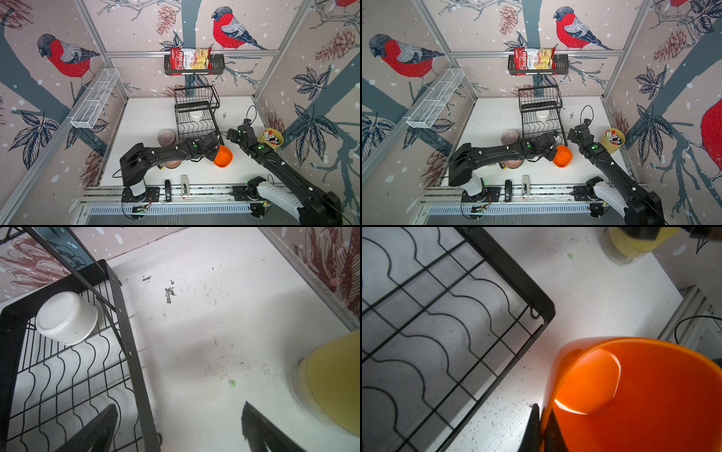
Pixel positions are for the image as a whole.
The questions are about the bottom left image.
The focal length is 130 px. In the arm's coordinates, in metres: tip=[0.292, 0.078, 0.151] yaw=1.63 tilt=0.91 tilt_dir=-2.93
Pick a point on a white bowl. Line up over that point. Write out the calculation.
White bowl: pixel (65, 317)
Going straight down, the gripper lands at: (193, 403)
Error right in the picture ≈ -0.237 m
Error up in the picture ≈ 0.146 m
Picture right, in the arm's axes = (cos(yaw), sin(yaw)) = (cos(1.63), sin(1.63)) = (-0.059, 0.998)
Picture up, in the arm's axes = (-sin(yaw), cos(yaw)) = (-0.998, -0.059)
Move = error right * picture right + error up * picture up = -0.237 * (-0.059, 0.998) + 0.146 * (-0.998, -0.059) = (-0.132, -0.245) m
New position = tip + move = (0.292, 0.078) + (-0.132, -0.245) = (0.160, -0.167) m
Distance to move = sqrt((-0.132)^2 + (-0.245)^2) = 0.278 m
Lined up already (within 0.02 m)? 0.278 >= 0.02, so no
